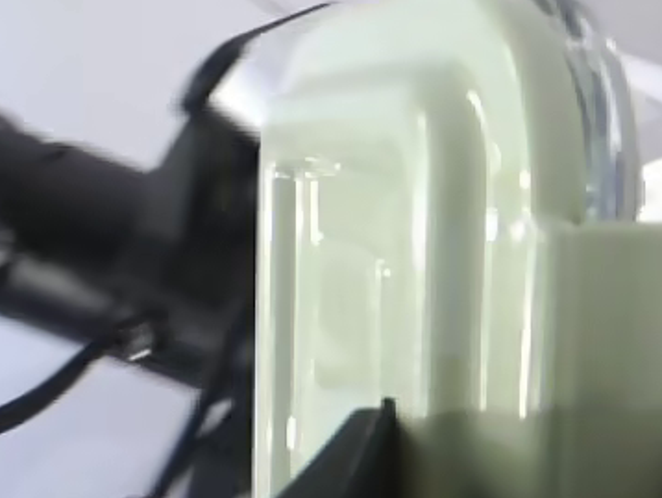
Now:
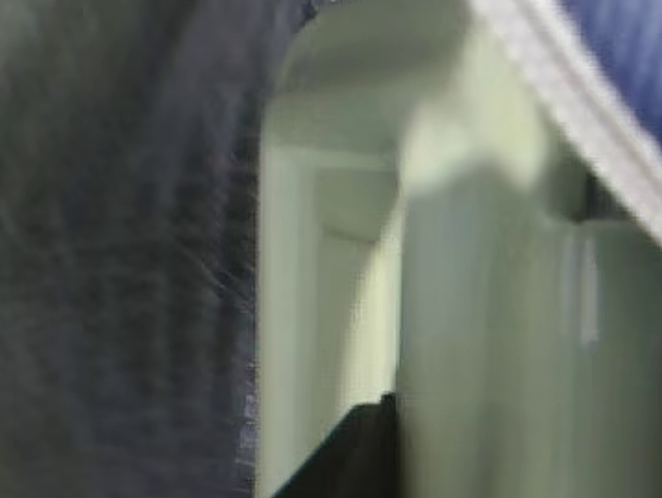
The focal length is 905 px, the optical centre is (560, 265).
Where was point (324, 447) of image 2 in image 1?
on the gripper
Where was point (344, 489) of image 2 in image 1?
on the gripper
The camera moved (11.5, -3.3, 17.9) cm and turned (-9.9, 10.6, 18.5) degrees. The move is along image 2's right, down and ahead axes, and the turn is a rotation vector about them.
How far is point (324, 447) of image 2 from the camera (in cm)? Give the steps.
Same point in image 1: it moves with the camera, so can't triangulate
Estimated depth ≈ 10.1 cm
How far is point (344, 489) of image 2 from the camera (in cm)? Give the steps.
Same point in image 1: it moves with the camera, so can't triangulate
Estimated depth ≈ 9.2 cm
